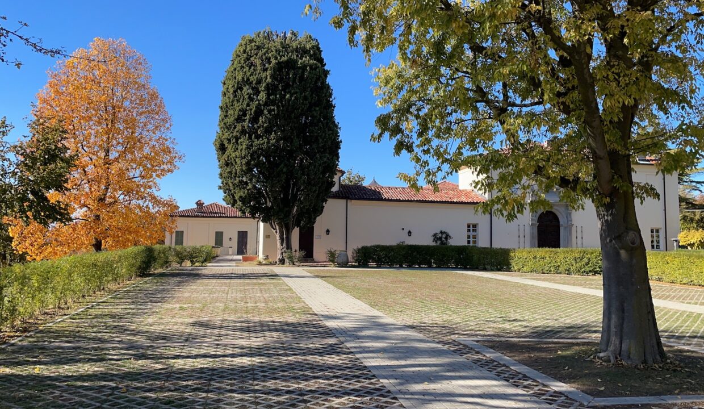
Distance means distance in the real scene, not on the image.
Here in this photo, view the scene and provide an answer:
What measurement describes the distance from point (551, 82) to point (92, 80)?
14646 millimetres

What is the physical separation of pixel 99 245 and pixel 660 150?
53.9ft

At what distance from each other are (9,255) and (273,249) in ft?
47.7

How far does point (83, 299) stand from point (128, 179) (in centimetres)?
553

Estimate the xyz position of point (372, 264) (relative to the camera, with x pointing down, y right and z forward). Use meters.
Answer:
(3.75, 1.30, 27.52)

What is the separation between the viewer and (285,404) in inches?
160

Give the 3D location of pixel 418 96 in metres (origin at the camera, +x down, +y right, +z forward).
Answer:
(-1.72, 1.06, 7.04)

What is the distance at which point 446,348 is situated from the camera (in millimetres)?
6379

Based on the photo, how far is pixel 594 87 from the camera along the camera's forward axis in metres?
5.25

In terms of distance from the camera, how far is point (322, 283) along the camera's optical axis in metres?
15.3

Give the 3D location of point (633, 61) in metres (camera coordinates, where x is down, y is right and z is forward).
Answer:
(-1.83, 3.60, 5.62)

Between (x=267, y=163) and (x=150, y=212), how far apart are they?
7.85 m

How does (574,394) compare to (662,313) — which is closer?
(574,394)

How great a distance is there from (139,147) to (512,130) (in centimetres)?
1371

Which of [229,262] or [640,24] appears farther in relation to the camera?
[229,262]

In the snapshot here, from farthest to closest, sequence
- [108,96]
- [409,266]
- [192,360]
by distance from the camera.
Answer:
[409,266] > [108,96] > [192,360]

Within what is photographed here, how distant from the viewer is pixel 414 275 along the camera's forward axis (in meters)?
20.0

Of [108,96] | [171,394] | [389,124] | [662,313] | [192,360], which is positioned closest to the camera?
[171,394]

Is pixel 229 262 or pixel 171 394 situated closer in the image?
pixel 171 394

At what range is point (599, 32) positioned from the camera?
16.6 feet

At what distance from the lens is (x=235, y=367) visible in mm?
5238

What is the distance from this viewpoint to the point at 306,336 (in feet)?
23.1

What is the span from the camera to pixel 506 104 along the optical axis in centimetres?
601
